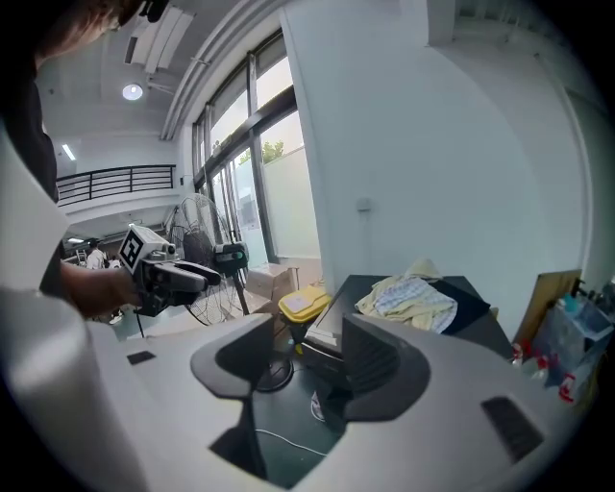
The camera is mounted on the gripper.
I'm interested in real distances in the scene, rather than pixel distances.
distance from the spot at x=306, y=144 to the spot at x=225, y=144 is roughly 1.904 metres
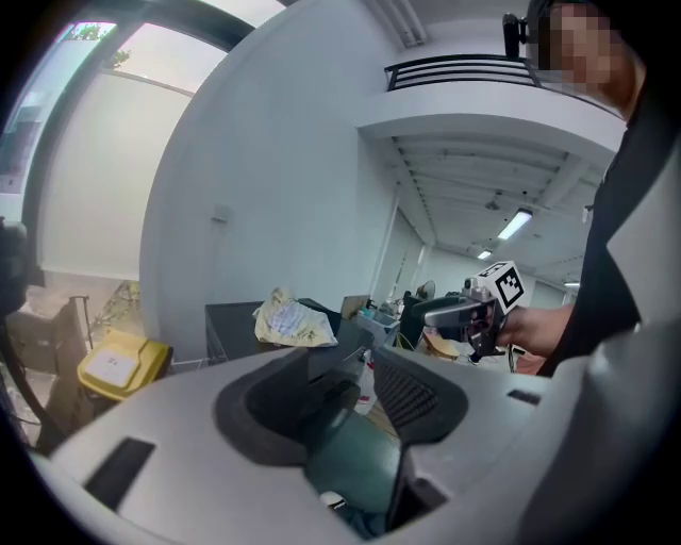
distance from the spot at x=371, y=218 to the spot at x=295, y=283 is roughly 1.192 metres
